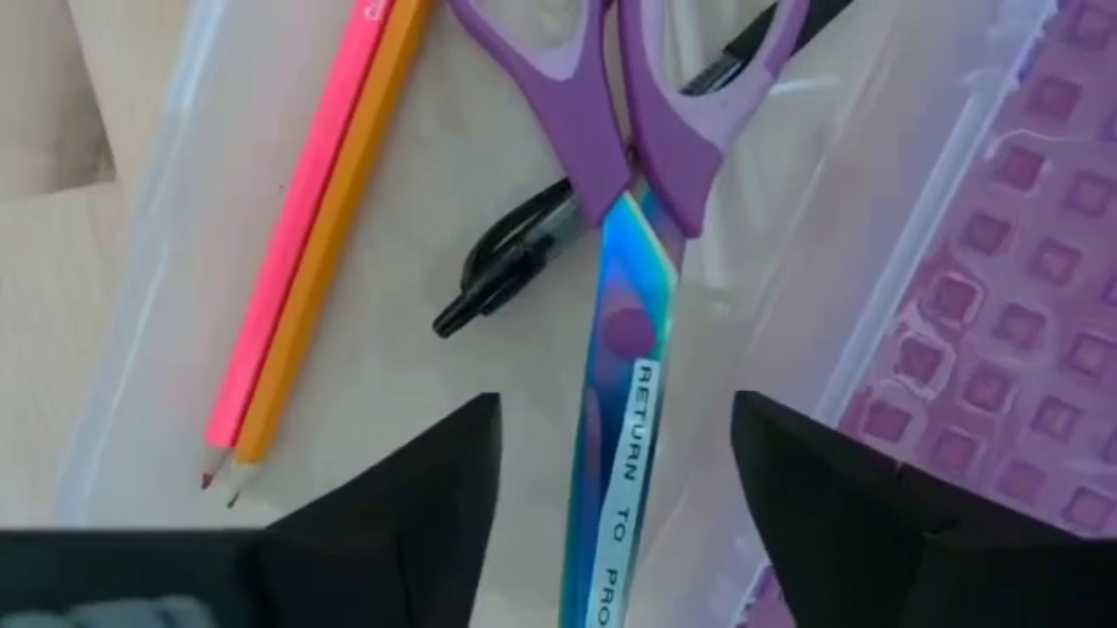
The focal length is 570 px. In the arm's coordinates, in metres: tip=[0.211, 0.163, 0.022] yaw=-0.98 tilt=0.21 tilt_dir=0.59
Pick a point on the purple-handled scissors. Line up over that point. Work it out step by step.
Purple-handled scissors: at (615, 262)
Spot straight below the gripper: (613, 412)
Gap right in the picture ≈ -0.001 m
Gap up in the picture ≈ 0.029 m
Picture right, in the arm's axes = (cos(yaw), sin(yaw)) = (cos(-0.98), sin(-0.98)) = (0.557, -0.830)
Picture up, in the arm's axes = (-sin(yaw), cos(yaw)) = (0.830, 0.557)
Move = gap right · picture right + gap up · picture up = -0.001 · (0.557, -0.830) + 0.029 · (0.830, 0.557) = (0.024, 0.017) m
Goal = tip + move = (0.211, 0.163) + (0.024, 0.017) = (0.235, 0.180) m
Length of the move = √(0.024² + 0.017²) = 0.029 m
Already lined up (within 0.02 m)? 0.029 ≥ 0.02, so no
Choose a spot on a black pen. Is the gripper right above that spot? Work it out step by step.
Black pen: at (522, 259)
Spot straight below the gripper: (613, 412)
Gap right in the picture ≈ -0.019 m
Gap up in the picture ≈ 0.029 m
Picture right, in the arm's axes = (cos(yaw), sin(yaw)) = (cos(-0.98), sin(-0.98)) = (0.557, -0.830)
Picture up, in the arm's axes = (-sin(yaw), cos(yaw)) = (0.830, 0.557)
Move = gap right · picture right + gap up · picture up = -0.019 · (0.557, -0.830) + 0.029 · (0.830, 0.557) = (0.013, 0.032) m
Goal = tip + move = (0.211, 0.163) + (0.013, 0.032) = (0.224, 0.195) m
Length of the move = √(0.013² + 0.032²) = 0.035 m
Lined up (within 0.02 m)? 0.035 ≥ 0.02, so no
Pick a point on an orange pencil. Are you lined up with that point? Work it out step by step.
Orange pencil: at (332, 262)
Spot straight below the gripper: (613, 412)
Gap right in the picture ≈ -0.065 m
Gap up in the picture ≈ 0.028 m
Picture right, in the arm's axes = (cos(yaw), sin(yaw)) = (cos(-0.98), sin(-0.98)) = (0.557, -0.830)
Picture up, in the arm's axes = (-sin(yaw), cos(yaw)) = (0.830, 0.557)
Move = gap right · picture right + gap up · picture up = -0.065 · (0.557, -0.830) + 0.028 · (0.830, 0.557) = (-0.013, 0.070) m
Goal = tip + move = (0.211, 0.163) + (-0.013, 0.070) = (0.198, 0.233) m
Length of the move = √((-0.013)² + 0.070²) = 0.071 m
Lined up (within 0.02 m)? 0.071 ≥ 0.02, so no
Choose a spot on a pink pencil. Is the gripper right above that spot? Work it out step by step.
Pink pencil: at (299, 227)
Spot straight below the gripper: (613, 412)
Gap right in the picture ≈ -0.070 m
Gap up in the picture ≈ 0.036 m
Picture right, in the arm's axes = (cos(yaw), sin(yaw)) = (cos(-0.98), sin(-0.98)) = (0.557, -0.830)
Picture up, in the arm's axes = (-sin(yaw), cos(yaw)) = (0.830, 0.557)
Move = gap right · picture right + gap up · picture up = -0.070 · (0.557, -0.830) + 0.036 · (0.830, 0.557) = (-0.009, 0.078) m
Goal = tip + move = (0.211, 0.163) + (-0.009, 0.078) = (0.202, 0.241) m
Length of the move = √((-0.009)² + 0.078²) = 0.079 m
Lined up (within 0.02 m)? 0.079 ≥ 0.02, so no
